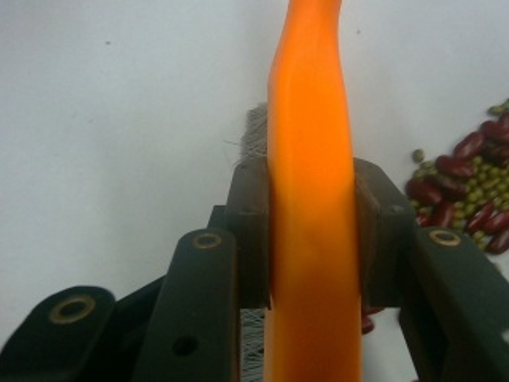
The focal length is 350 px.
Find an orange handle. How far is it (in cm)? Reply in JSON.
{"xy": [314, 338], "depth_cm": 8.2}
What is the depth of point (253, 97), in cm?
16.8
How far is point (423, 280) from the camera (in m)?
0.067
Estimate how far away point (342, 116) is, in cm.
9.2
